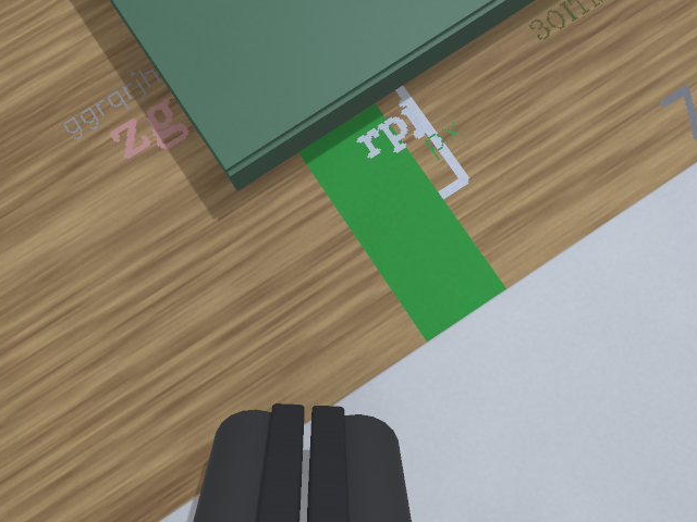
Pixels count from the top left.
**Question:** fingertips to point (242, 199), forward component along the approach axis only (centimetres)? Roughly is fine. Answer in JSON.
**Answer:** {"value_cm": 3}

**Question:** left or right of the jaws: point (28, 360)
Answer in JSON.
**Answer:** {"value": "left"}

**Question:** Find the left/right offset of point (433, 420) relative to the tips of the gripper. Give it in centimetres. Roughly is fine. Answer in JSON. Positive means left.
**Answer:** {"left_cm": -2}

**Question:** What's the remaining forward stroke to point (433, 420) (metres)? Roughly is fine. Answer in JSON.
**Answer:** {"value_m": 0.01}

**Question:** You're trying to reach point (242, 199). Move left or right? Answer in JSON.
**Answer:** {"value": "left"}

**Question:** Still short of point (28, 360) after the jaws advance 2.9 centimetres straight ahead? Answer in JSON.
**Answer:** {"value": false}

